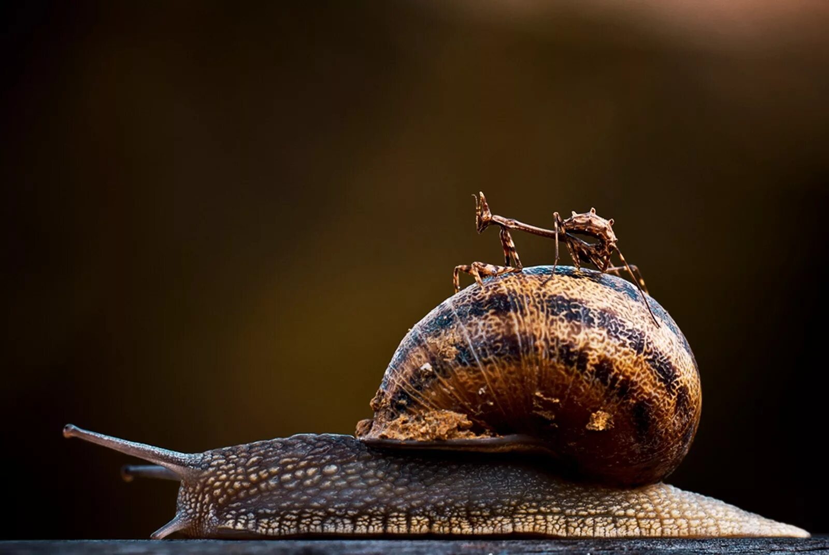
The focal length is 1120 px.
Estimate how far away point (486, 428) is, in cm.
11.0
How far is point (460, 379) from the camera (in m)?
0.11
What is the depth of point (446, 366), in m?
0.11
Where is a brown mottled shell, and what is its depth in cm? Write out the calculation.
Position in the image: (545, 376)
Edge pixels: (386, 371), (697, 383)
Size in the image = sqrt((697 - 386)**2 + (383 - 371)**2) = 311 px
Physical size ~ 3.0 cm
Distance from the camera = focal length * physical size / size in the image = 1120 * 3.0 / 311 = 10.8 cm
